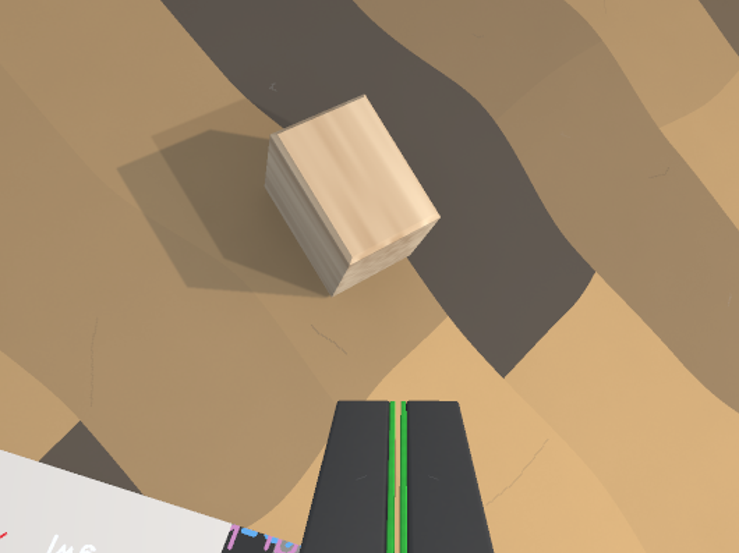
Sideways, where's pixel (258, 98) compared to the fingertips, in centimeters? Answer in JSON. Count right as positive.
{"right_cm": -4.4}
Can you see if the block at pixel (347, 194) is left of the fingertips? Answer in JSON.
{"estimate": true}
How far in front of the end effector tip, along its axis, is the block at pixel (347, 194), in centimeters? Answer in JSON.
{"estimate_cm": 8.8}
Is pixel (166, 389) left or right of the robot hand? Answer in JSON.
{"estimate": "left"}
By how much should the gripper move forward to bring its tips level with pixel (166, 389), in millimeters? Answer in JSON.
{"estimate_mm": 71}
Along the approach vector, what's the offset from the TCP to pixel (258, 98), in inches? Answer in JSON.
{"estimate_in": 5.5}
